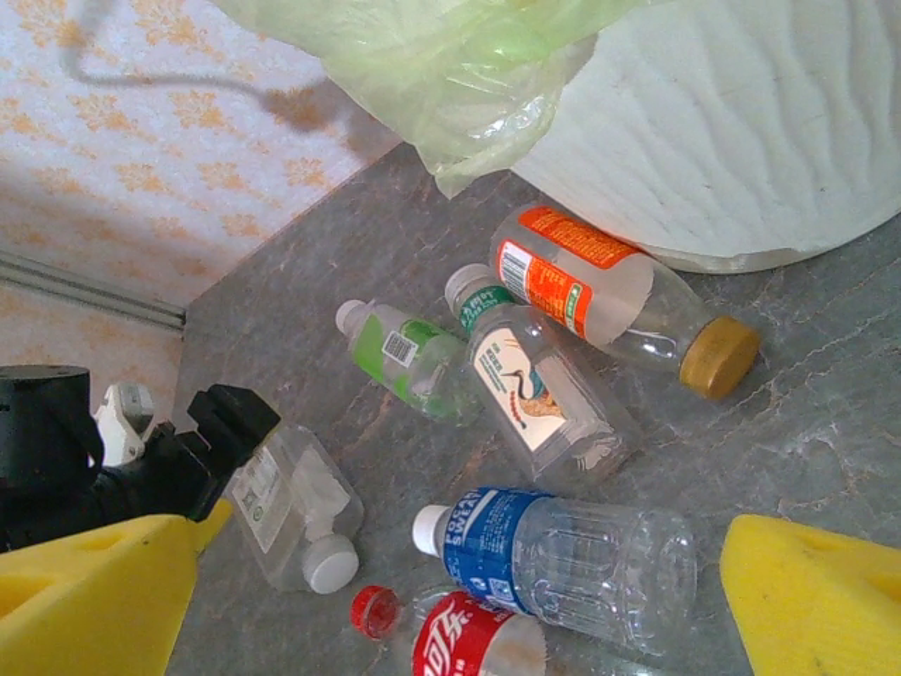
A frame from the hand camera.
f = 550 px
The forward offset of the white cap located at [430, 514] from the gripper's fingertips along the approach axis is 18.5 cm.
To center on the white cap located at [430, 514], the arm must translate left.
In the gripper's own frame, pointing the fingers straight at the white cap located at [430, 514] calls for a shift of 1.6 cm left and 17.4 cm down.
